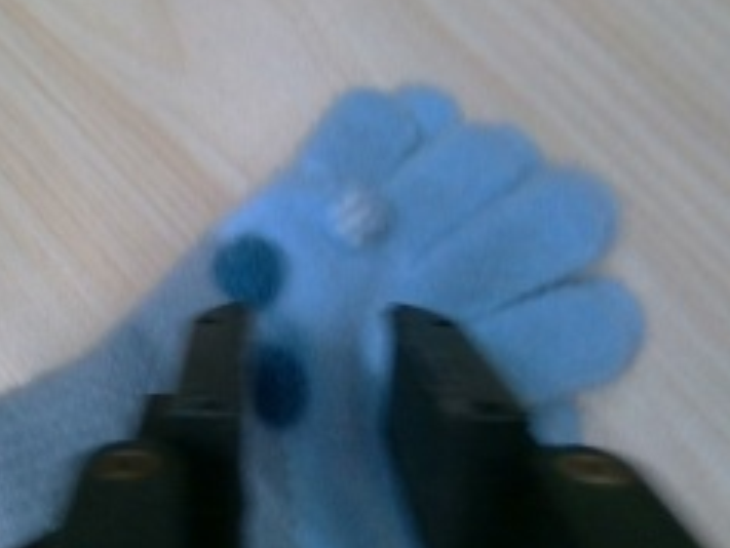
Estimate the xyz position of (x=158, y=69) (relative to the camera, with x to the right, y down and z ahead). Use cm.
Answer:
(-5.0, -4.9, 15.7)

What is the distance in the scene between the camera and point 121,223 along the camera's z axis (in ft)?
0.484

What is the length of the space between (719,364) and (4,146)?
16.5cm

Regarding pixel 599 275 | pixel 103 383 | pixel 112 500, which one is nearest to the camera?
pixel 112 500

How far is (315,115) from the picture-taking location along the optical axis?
0.516ft

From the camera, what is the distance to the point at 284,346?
0.094 metres

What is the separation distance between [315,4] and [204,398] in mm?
122

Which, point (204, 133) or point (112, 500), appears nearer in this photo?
point (112, 500)

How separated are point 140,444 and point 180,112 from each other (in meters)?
0.107

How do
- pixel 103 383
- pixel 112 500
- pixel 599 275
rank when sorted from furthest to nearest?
pixel 599 275
pixel 103 383
pixel 112 500

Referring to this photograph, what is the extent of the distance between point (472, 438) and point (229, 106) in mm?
111

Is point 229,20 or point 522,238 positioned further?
point 229,20

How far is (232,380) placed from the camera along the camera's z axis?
75 millimetres

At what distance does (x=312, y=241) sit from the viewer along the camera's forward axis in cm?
9.9

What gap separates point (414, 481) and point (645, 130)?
0.114 meters

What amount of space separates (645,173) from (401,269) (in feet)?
0.263

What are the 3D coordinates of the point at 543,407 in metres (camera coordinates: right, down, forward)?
(0.031, 0.024, 0.124)

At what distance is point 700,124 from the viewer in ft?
0.536

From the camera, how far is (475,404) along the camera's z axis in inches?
2.93

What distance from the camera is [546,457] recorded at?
0.072m

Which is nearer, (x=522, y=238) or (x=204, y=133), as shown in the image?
(x=522, y=238)

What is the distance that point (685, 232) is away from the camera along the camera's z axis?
157mm

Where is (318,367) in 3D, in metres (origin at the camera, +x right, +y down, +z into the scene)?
(-0.007, 0.013, 0.094)
